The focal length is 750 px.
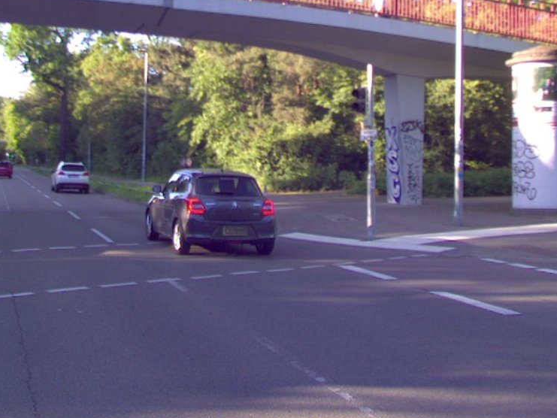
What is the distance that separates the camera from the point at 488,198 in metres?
23.5

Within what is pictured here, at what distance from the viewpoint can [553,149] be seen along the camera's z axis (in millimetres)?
18899

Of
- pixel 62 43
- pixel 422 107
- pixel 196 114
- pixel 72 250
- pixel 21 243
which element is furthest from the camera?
pixel 62 43

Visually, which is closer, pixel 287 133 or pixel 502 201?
pixel 502 201

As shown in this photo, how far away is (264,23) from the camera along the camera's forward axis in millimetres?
20026

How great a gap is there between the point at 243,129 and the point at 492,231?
1939 centimetres

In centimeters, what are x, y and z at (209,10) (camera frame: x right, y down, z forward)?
(-179, -496, 1894)

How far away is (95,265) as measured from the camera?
1066cm

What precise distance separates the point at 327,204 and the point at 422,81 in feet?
15.8

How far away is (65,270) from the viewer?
10.0 meters

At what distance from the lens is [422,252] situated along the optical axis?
13543mm

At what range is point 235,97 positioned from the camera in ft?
116

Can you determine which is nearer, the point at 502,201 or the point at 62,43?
the point at 502,201

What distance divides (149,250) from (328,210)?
7915 mm

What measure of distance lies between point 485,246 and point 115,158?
44.8 m

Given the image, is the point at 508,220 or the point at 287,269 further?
the point at 508,220

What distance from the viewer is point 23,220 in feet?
58.4

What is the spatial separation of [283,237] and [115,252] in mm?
2856

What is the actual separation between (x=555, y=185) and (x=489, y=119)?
1656cm

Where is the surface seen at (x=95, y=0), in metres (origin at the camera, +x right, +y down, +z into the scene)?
(-4.50, -4.98, 17.90)

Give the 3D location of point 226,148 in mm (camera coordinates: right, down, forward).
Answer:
(-2549, -2856, 36240)

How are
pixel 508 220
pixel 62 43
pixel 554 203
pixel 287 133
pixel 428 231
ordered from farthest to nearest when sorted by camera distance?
1. pixel 62 43
2. pixel 287 133
3. pixel 554 203
4. pixel 508 220
5. pixel 428 231

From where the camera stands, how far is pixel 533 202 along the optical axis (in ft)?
62.7
